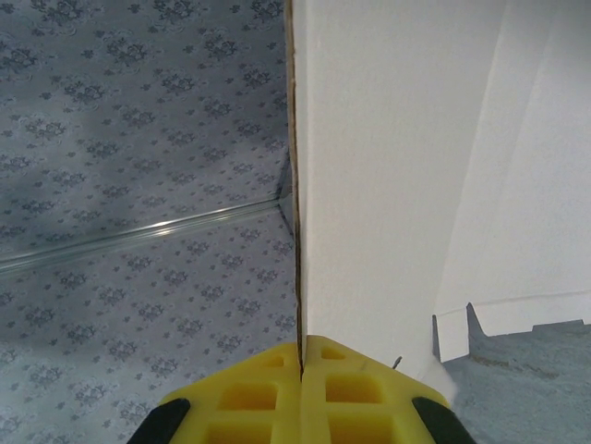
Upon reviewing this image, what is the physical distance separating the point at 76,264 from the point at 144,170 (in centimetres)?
27.3

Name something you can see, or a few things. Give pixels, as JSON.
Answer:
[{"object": "box", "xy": [389, 184]}]

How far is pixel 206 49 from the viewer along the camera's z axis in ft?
1.723

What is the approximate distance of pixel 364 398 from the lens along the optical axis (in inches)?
2.83

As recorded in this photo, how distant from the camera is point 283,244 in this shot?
2.945ft

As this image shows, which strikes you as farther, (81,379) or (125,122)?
(81,379)

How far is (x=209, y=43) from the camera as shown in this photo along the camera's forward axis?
0.520 metres

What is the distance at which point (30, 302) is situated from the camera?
705 mm

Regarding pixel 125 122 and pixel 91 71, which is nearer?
pixel 91 71

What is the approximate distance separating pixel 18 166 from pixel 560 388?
76.9cm

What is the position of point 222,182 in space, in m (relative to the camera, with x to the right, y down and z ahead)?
(-0.167, -0.089, 0.808)

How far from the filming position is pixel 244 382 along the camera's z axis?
0.235 feet

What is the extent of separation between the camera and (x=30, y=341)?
2.199ft

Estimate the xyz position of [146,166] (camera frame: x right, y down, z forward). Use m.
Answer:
(-0.283, -0.104, 0.675)

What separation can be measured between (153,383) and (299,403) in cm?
72.4

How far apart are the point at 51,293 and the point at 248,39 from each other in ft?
2.044

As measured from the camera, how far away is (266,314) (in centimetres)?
79.4

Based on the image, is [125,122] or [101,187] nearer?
[125,122]
